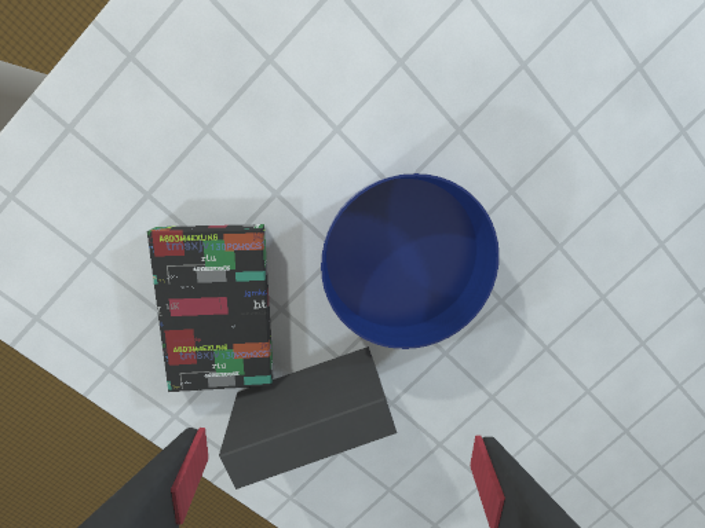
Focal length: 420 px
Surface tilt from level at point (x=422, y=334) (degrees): 84 degrees
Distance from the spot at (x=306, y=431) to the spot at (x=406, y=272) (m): 0.096 metres
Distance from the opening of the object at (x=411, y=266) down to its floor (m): 0.021 metres
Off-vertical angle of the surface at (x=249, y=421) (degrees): 0 degrees
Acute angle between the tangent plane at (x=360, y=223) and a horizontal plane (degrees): 0 degrees
